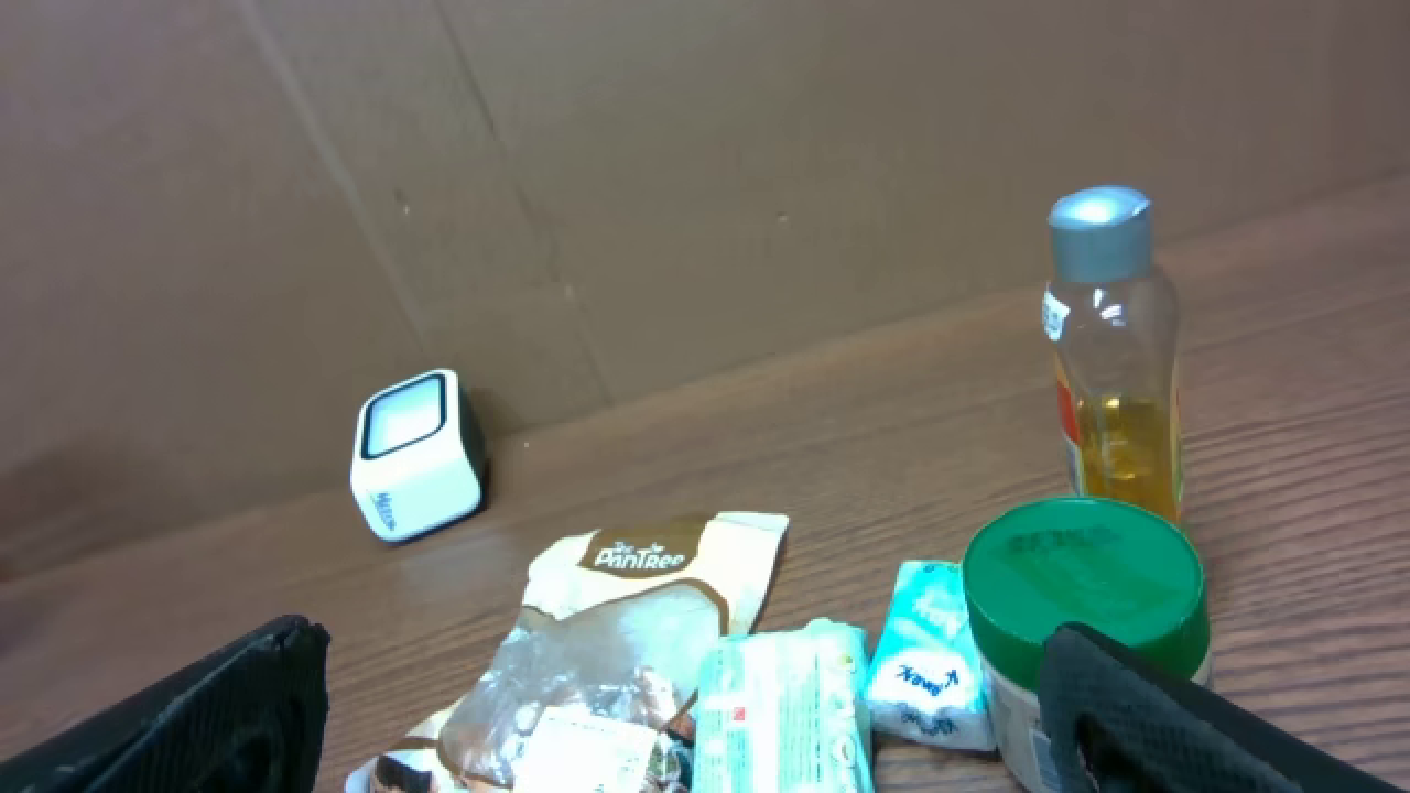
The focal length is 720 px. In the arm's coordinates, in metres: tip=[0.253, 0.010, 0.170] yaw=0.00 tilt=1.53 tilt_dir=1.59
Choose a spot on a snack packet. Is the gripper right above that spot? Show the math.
Snack packet: pixel (569, 723)
Spot straight below the gripper: below the picture
Gap right in the picture ≈ -0.108 m
Gap up in the picture ≈ 0.128 m
Picture right, in the arm's axes = (cos(yaw), sin(yaw)) = (cos(0.00), sin(0.00)) = (1.000, 0.000)
Picture up, in the arm's axes = (-sin(yaw), cos(yaw)) = (0.000, 1.000)
Move = gap right · picture right + gap up · picture up = -0.108 · (1.000, 0.000) + 0.128 · (0.000, 1.000) = (-0.108, 0.128) m
New position = tip + move = (0.253, 0.010) + (-0.108, 0.128) = (0.145, 0.138) m
Distance to move = √((-0.108)² + 0.128²) = 0.167 m
Lined up (within 0.02 m)? 0.167 ≥ 0.02, so no
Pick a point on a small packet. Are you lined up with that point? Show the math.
Small packet: pixel (928, 675)
Spot straight below the gripper: below the picture
Gap right in the picture ≈ 0.034 m
Gap up in the picture ≈ 0.120 m
Picture right, in the arm's axes = (cos(yaw), sin(yaw)) = (cos(0.00), sin(0.00)) = (1.000, 0.000)
Picture up, in the arm's axes = (-sin(yaw), cos(yaw)) = (0.000, 1.000)
Move = gap right · picture right + gap up · picture up = 0.034 · (1.000, 0.000) + 0.120 · (0.000, 1.000) = (0.034, 0.120) m
New position = tip + move = (0.253, 0.010) + (0.034, 0.120) = (0.287, 0.130) m
Distance to move = √(0.034² + 0.120²) = 0.125 m
Lined up (within 0.02 m)? 0.125 ≥ 0.02, so no
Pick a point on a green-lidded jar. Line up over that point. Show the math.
Green-lidded jar: pixel (1080, 560)
Spot straight below the gripper: below the picture
Gap right in the picture ≈ 0.086 m
Gap up in the picture ≈ 0.101 m
Picture right, in the arm's axes = (cos(yaw), sin(yaw)) = (cos(0.00), sin(0.00)) = (1.000, 0.000)
Picture up, in the arm's axes = (-sin(yaw), cos(yaw)) = (0.000, 1.000)
Move = gap right · picture right + gap up · picture up = 0.086 · (1.000, 0.000) + 0.101 · (0.000, 1.000) = (0.086, 0.101) m
New position = tip + move = (0.253, 0.010) + (0.086, 0.101) = (0.339, 0.111) m
Distance to move = √(0.086² + 0.101²) = 0.133 m
Lined up before the move (within 0.02 m)? 0.133 ≥ 0.02, so no
